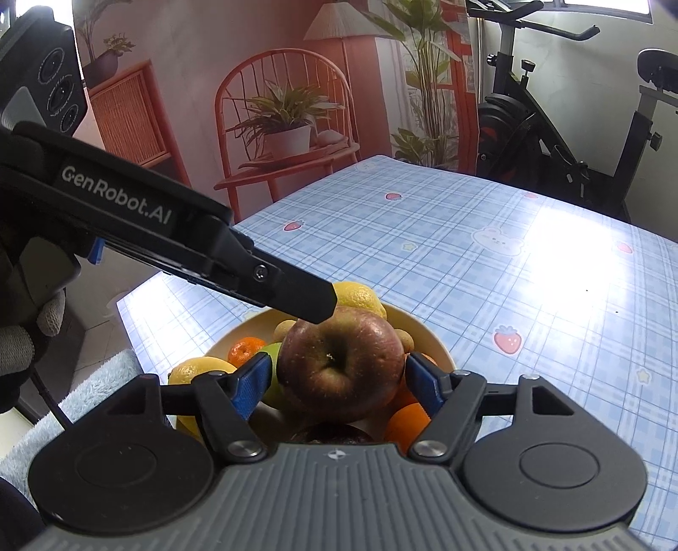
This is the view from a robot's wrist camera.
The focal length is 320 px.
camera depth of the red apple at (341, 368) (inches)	5.0
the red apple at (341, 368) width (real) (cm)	5.3
